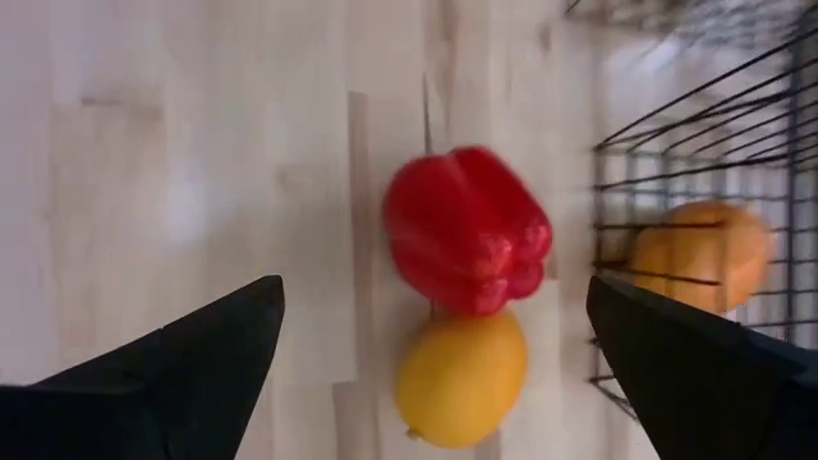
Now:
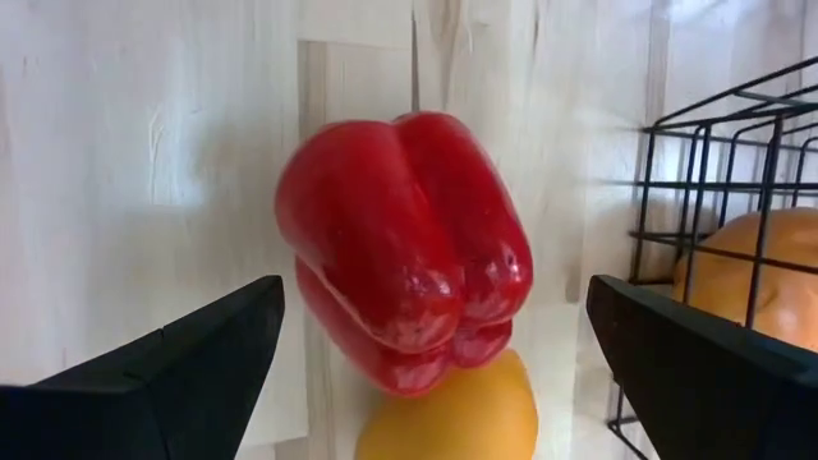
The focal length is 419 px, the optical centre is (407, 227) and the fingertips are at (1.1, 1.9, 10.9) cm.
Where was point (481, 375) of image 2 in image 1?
[492, 325]
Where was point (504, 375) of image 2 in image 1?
[504, 331]
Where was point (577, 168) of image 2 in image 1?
[547, 181]
